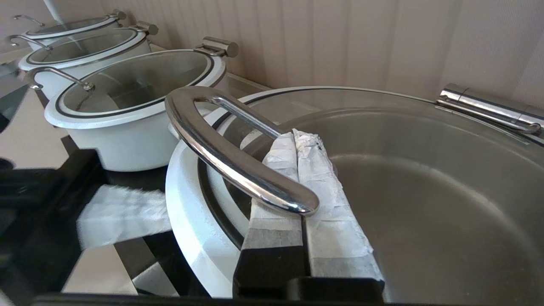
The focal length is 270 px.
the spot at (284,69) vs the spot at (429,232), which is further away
The spot at (284,69)
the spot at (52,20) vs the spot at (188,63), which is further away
The spot at (52,20)
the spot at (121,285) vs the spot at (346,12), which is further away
The spot at (346,12)
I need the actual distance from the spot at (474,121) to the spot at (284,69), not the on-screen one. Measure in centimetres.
Around 36.2 centimetres
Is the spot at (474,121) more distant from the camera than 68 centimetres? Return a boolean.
False
